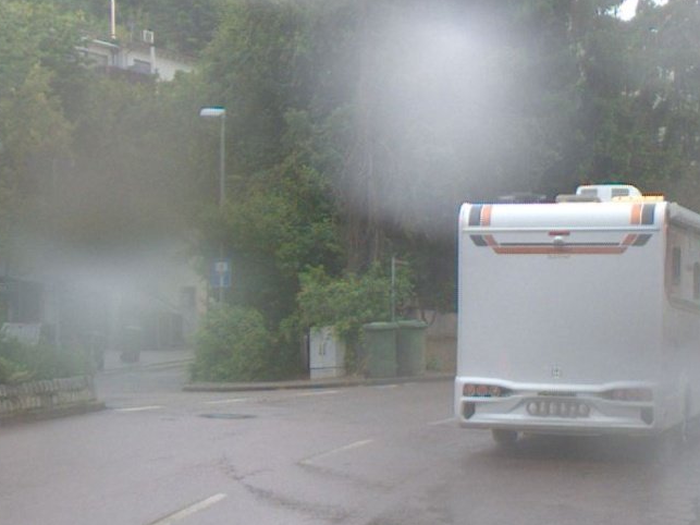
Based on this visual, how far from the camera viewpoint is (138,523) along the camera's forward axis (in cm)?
1257

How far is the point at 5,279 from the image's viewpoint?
61.6 m

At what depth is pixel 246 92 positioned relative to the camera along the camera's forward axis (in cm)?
5932

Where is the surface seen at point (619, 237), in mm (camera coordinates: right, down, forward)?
(2689, -230, 17606)

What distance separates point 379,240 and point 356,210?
810 millimetres

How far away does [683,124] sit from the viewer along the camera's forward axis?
47.4 m

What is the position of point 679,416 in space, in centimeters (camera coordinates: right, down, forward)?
(340, 152, 1815)

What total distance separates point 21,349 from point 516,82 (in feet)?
67.9

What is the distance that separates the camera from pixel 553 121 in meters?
39.2

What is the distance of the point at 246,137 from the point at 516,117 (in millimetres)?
21118

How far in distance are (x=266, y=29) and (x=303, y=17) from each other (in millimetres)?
1568

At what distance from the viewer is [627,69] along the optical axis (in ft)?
142

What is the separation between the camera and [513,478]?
58.2 feet

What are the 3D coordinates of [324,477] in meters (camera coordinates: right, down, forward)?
(-0.23, 1.87, 16.02)

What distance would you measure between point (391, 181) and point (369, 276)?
102 inches

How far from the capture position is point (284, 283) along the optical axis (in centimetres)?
4212

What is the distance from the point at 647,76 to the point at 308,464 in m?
32.8

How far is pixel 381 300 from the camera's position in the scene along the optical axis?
36.6 m
